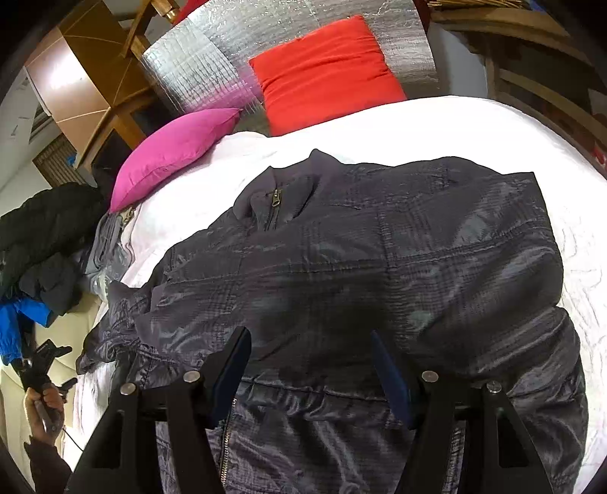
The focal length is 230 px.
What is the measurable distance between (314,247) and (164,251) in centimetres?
43.9

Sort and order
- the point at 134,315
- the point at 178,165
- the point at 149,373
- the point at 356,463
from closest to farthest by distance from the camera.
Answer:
the point at 356,463
the point at 149,373
the point at 134,315
the point at 178,165

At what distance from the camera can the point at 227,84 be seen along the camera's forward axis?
642 millimetres

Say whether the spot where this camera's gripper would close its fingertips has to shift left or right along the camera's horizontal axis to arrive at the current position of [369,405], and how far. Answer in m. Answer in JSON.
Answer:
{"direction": "right", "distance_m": 0.038}

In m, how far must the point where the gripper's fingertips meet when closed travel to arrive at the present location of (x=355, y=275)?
0.057

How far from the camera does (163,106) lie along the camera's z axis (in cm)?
67.3

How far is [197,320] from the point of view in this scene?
0.175 m

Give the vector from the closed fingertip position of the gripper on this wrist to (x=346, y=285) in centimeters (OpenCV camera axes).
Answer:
(2.7, -2.4, 3.2)

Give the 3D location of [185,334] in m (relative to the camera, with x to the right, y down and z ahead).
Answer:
(-0.103, 0.057, 0.172)

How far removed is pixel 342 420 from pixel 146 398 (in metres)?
0.116

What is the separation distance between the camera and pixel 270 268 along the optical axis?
181 mm

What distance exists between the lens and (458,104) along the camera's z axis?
1.085ft

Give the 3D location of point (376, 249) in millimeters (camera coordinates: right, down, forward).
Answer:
(54, -14, 174)

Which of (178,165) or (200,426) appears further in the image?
(178,165)

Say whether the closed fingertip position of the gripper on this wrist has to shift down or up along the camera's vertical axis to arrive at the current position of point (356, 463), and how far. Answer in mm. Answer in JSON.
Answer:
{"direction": "down", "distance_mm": 85}

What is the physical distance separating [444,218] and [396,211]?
1.85 inches

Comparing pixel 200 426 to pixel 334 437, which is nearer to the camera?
pixel 200 426

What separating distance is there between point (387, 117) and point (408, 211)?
328mm

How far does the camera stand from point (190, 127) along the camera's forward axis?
0.472m

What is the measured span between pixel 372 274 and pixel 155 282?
1.071 feet

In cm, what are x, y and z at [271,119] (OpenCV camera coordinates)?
(-10.4, -43.0, 57.8)

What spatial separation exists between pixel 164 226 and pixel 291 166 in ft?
1.324

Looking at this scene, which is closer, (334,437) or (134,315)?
(334,437)

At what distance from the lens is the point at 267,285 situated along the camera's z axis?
0.561ft

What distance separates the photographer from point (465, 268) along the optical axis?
12.9 cm

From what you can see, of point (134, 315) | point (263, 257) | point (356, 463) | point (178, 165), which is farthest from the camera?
point (178, 165)

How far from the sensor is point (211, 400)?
6.5 cm
